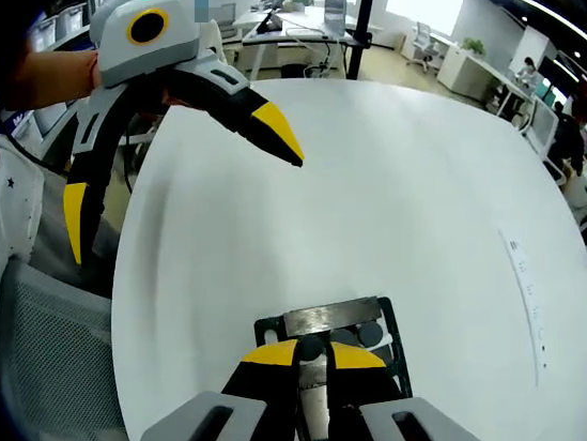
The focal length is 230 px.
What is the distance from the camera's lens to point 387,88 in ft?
1.581

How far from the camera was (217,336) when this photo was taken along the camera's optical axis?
19.2 cm

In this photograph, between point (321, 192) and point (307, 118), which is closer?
point (321, 192)

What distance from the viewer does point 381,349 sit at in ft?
0.496

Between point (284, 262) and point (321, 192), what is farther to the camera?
point (321, 192)

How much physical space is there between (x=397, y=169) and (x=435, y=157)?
0.354ft

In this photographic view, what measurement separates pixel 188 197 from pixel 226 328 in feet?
0.572

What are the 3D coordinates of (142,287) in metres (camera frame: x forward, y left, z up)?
(0.212, 0.176, -0.074)

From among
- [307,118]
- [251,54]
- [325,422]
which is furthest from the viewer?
[251,54]

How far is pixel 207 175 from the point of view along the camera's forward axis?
300 millimetres

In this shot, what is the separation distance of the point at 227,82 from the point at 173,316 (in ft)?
0.727

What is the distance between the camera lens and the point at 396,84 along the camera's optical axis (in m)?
2.126

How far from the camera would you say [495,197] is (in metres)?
0.305

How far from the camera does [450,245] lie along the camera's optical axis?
0.249 m

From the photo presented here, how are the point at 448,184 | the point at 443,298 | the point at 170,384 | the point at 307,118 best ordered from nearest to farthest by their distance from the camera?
1. the point at 170,384
2. the point at 443,298
3. the point at 448,184
4. the point at 307,118

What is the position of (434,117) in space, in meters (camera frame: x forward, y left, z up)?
(0.429, -0.334, 0.256)

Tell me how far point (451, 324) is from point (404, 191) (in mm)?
192

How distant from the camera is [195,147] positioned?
1.091 feet

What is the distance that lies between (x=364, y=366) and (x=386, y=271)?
0.174 meters

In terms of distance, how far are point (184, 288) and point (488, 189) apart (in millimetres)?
516

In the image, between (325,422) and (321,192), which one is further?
(321,192)

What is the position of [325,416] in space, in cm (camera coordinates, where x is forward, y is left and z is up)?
(13.1, -2.3, -15.8)

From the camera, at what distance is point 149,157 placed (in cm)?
32.4
